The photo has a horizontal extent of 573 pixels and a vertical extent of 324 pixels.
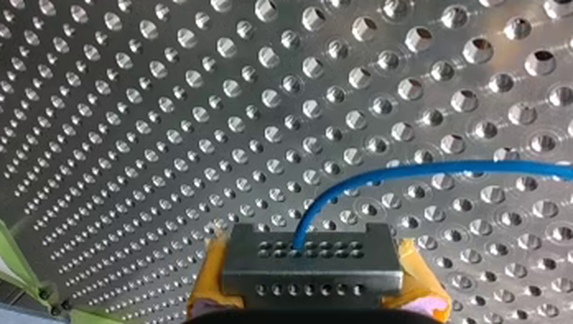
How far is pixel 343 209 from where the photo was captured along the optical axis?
0.245 metres

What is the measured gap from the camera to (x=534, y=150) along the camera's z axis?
18.1cm

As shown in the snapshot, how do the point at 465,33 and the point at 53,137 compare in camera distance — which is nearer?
the point at 465,33

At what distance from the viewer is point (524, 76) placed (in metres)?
0.166

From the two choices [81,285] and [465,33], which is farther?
[81,285]

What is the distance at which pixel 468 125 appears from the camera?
7.34 inches

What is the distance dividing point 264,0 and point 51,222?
0.298m

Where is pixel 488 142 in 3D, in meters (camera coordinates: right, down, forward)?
(0.077, -0.007, 0.187)

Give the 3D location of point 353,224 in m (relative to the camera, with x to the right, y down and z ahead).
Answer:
(0.034, 0.032, 0.249)

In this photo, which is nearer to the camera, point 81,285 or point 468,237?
point 468,237

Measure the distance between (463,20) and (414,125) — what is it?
4.6 centimetres

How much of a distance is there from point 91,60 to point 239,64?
0.089m

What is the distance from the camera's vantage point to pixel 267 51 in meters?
0.209

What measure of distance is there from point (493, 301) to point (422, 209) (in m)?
0.064

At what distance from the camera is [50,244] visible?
1.425 feet

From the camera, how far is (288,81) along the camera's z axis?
0.702ft

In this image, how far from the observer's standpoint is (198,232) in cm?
32.3
